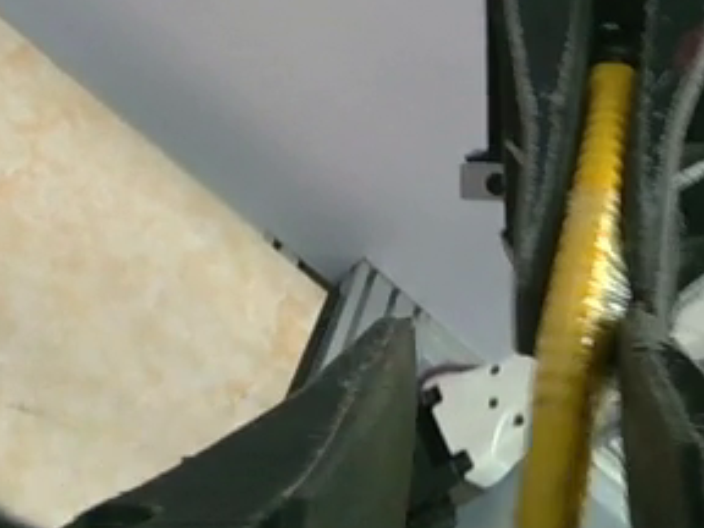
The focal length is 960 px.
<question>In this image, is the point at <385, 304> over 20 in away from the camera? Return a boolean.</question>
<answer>True</answer>
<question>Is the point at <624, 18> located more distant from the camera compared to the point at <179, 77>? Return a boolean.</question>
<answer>False</answer>
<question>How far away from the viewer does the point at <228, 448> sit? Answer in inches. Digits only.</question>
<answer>3.8</answer>
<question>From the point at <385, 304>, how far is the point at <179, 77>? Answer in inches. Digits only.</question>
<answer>11.1</answer>
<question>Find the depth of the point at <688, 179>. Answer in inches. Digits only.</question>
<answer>7.7</answer>
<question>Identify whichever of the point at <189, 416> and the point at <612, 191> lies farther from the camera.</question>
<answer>point at <189, 416></answer>
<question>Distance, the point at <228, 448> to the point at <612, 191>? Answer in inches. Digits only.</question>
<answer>3.4</answer>
